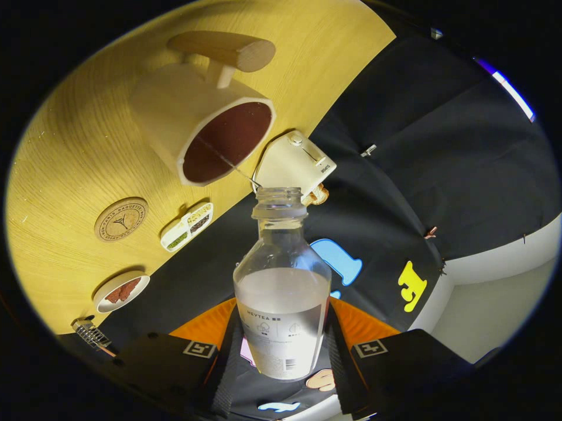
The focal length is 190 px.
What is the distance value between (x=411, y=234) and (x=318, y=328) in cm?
126.4

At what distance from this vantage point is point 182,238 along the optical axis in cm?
38.6

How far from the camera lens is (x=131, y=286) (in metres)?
0.299

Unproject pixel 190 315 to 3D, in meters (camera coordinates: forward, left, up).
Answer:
(0.539, 0.334, -0.430)

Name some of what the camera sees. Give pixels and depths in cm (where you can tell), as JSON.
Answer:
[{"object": "clear plastic bottle", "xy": [283, 292]}, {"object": "yellow wooden table", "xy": [78, 152]}, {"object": "small white appliance", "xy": [295, 164], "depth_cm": 43.7}, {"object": "white cup", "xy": [200, 126], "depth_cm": 7.9}, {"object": "wooden handle", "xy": [225, 49]}, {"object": "round cork coaster", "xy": [121, 218]}]

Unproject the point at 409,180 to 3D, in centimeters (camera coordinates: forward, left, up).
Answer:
(103.0, -82.7, 23.5)

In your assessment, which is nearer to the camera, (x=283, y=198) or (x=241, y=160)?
(x=283, y=198)

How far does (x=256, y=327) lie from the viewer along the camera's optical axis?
9.4cm

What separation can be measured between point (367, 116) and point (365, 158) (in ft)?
1.056

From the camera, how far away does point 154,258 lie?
0.357 meters

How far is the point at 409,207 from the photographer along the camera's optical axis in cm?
111.5

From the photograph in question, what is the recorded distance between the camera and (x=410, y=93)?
613mm

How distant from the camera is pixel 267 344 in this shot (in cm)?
9.3

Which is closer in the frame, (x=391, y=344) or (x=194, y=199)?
(x=391, y=344)

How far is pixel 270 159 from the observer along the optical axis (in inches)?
18.17

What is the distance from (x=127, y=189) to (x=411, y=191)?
4.553 feet

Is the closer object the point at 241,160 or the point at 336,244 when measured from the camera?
the point at 241,160

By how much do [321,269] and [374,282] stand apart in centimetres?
94.2
